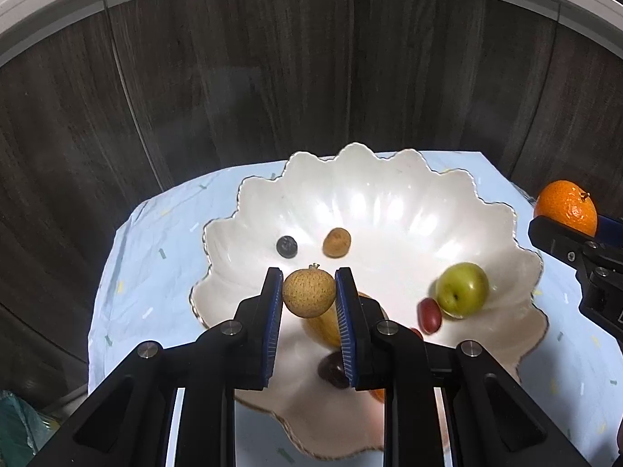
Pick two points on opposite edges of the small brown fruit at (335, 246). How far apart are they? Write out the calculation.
True size ≈ 3.0 cm
Edge pixels: (332, 257), (342, 228)
Apparent size = √((342 - 332)² + (257 - 228)²) = 31 px
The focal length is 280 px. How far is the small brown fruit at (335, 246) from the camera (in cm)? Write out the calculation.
Distance = focal length · true size / apparent size = 280 · 3.0 / 31 = 27.1 cm
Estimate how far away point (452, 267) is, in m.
0.205
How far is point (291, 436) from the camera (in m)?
0.110
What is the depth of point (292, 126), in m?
0.527
